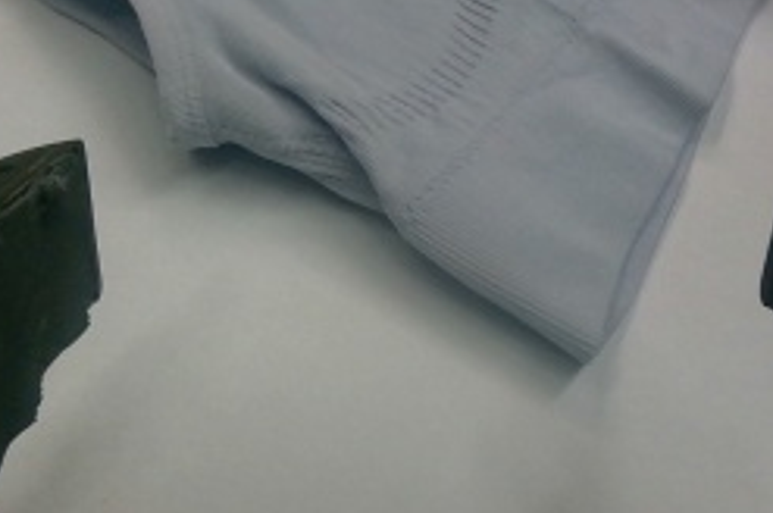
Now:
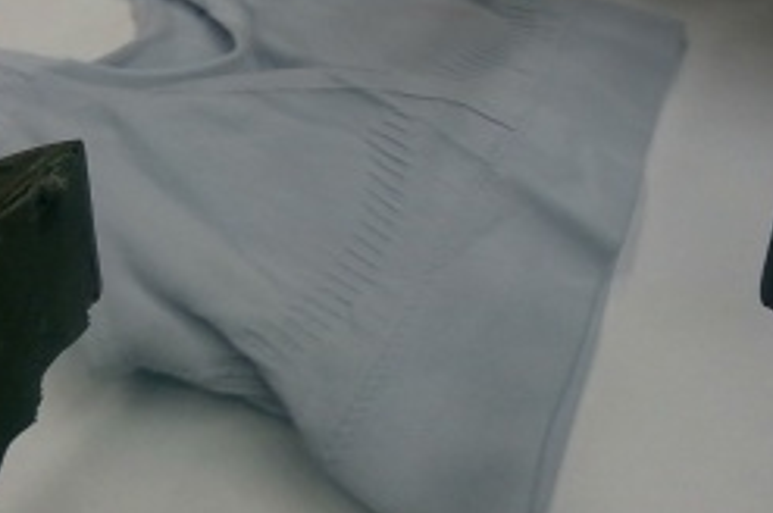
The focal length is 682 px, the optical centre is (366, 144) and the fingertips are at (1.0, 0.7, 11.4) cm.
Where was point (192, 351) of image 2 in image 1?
[277, 120]
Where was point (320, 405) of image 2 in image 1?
[403, 174]
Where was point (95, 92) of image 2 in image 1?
out of view
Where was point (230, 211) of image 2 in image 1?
[318, 25]
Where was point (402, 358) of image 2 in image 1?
[485, 154]
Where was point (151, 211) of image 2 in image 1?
[244, 11]
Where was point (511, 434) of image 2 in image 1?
[594, 238]
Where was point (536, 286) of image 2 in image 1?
[622, 128]
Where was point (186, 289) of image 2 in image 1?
[272, 64]
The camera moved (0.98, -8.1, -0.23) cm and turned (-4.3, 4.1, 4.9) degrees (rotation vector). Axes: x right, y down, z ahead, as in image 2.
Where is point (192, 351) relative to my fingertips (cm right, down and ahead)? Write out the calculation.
Match in image 1: (277, 120)
Lens distortion: small
Corrected for the turn = (277, 120) rotated by (4.3, -4.1, -4.9) degrees = (222, 78)
Shift in y = 78 - 351 = -273 px
Pixels from centre = 78 - 144 = -66 px
Depth = (focal length * move down - pixels from centre * move ahead) / shift = (682 * (-8.1) - (-66) * (-0.23)) / (-273) = (-5524.2 - 15.18) / (-273) = -5539.38 / (-273) = 20.3 cm
Right of the camera = (x - centre x) * depth / focal length = (192 - 366) * 20.3 / 682 = -5.2 cm
Down from the camera = (y - centre y) * depth / focal length = (351 - 144) * 20.3 / 682 = 6.2 cm
Offset = (right, down, depth) - fingertips = (-5.2, 6.2, 20.3) - (1.0, 0.7, 11.4) = (-6.2, 5.5, 8.9) cm
Between the fingers? no
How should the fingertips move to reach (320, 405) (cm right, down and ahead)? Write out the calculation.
Match in image 1: (403, 174)
Lens distortion: small
Corrected for the turn = (403, 174) rotated by (4.3, -4.1, -4.9) degrees = (354, 122)
Shift in y = 122 - 405 = -283 px
Pixels from centre = 122 - 144 = -22 px
Depth = (focal length * move down - pixels from centre * move ahead) / shift = (682 * (-8.1) - (-22) * (-0.23)) / (-283) = (-5524.2 - 5.06) / (-283) = -5529.26 / (-283) = 19.5 cm
Right of the camera = (x - centre x) * depth / focal length = (320 - 366) * 19.5 / 682 = -1.3 cm
Down from the camera = (y - centre y) * depth / focal length = (405 - 144) * 19.5 / 682 = 7.5 cm
Offset = (right, down, depth) - fingertips = (-1.3, 7.5, 19.5) - (1.0, 0.7, 11.4) = (-2.3, 6.8, 8.1) cm
Between the fingers? no
